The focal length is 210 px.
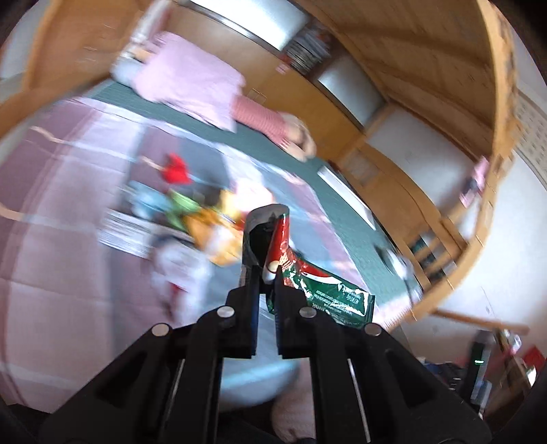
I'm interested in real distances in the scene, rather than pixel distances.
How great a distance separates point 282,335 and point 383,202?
5.827ft

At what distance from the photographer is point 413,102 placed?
47.61 inches

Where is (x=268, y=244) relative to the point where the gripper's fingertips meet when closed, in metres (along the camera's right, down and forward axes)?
(0.003, -0.019, 0.004)

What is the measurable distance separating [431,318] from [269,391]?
1.636 m

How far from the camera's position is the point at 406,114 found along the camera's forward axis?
146.4 cm

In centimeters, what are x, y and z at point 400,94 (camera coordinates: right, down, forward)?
(116.0, -107.3, 127.9)

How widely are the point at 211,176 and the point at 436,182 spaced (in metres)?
1.660

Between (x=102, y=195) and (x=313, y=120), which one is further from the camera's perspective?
(x=313, y=120)

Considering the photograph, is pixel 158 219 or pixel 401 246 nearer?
pixel 158 219

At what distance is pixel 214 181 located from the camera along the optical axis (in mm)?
505

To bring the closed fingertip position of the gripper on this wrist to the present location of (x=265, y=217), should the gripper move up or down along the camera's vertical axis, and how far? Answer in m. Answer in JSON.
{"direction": "up", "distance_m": 0.036}

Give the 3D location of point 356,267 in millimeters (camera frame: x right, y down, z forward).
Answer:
(324, 171, 681)

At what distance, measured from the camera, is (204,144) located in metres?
0.616

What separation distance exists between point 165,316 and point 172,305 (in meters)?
0.020

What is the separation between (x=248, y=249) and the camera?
0.451 ft

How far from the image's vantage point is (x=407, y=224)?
4.398 feet

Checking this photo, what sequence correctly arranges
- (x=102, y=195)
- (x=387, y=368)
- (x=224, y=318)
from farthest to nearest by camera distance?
(x=102, y=195)
(x=224, y=318)
(x=387, y=368)

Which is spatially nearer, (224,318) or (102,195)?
(224,318)

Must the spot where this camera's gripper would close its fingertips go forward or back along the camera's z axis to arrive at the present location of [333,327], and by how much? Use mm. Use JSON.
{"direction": "back", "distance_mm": 64}

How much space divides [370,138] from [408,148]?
41.8 cm

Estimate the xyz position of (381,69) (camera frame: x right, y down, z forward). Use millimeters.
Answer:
(851, -1099, 1058)

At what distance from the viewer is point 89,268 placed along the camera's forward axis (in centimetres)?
18.8

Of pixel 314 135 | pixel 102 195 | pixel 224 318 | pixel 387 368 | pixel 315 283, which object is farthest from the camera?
pixel 314 135

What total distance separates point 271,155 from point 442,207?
1.346 meters

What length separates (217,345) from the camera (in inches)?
2.37

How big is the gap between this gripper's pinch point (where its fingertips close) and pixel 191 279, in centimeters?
16.1

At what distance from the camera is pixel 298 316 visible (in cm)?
7.5
